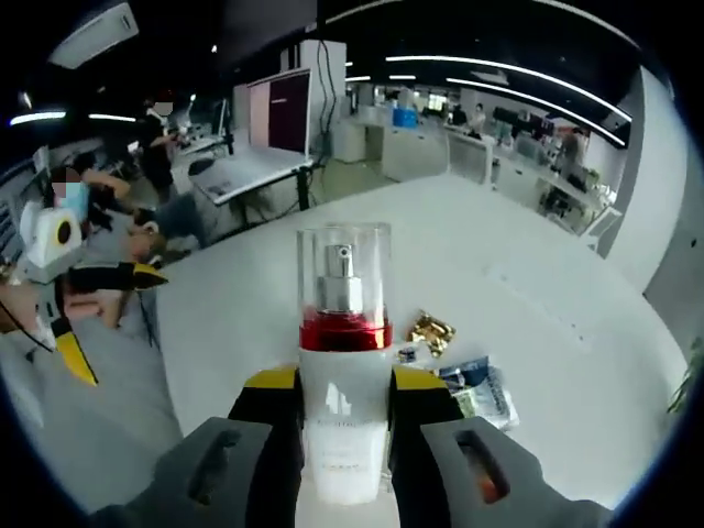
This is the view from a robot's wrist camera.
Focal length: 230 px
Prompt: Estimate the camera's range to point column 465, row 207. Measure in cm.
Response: Roughly 68.1 cm from the viewpoint.

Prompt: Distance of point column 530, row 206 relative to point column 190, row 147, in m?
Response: Straight line: 2.871 m.

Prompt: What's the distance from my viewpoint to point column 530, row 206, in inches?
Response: I'd say 67.6 in.

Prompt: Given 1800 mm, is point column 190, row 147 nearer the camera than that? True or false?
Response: True.

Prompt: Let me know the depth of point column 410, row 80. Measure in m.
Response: I'd estimate 3.685 m.

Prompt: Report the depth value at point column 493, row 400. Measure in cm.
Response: I'd say 22.2 cm.

